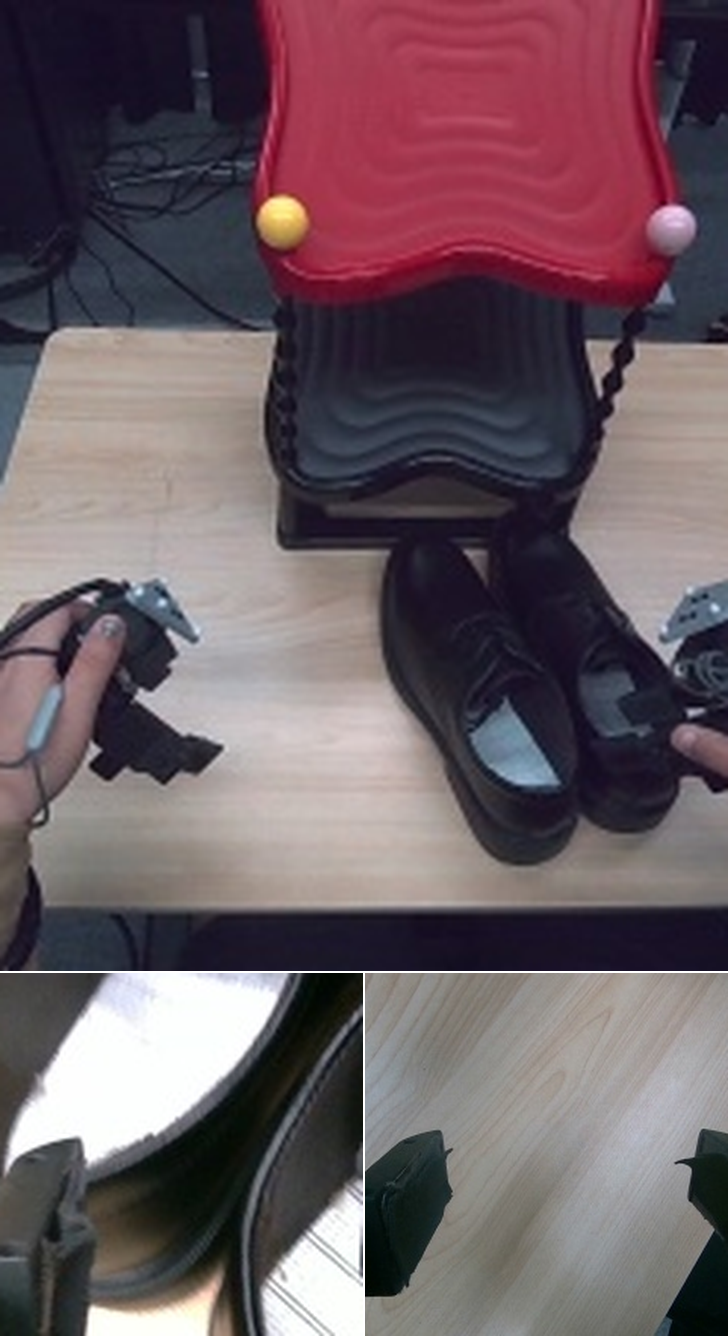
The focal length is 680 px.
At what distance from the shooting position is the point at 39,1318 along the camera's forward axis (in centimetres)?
7.2

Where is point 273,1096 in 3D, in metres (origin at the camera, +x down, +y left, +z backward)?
(-0.012, -0.020, -0.145)

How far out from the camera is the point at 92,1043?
231mm

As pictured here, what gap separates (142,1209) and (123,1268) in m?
0.034

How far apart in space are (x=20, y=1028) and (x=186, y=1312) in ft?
0.320

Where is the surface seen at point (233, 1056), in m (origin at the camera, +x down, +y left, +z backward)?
(-0.032, -0.017, -0.219)

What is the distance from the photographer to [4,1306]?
70 millimetres

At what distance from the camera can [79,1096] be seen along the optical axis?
22.7cm

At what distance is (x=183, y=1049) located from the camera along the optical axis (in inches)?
8.80

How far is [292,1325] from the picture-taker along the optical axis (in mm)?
178

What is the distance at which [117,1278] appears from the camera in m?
0.177

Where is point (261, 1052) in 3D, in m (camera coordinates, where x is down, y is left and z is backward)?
(-0.020, -0.015, -0.131)

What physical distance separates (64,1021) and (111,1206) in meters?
0.102

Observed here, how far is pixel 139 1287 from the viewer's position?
0.181 metres

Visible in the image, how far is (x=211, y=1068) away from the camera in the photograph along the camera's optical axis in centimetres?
22.0
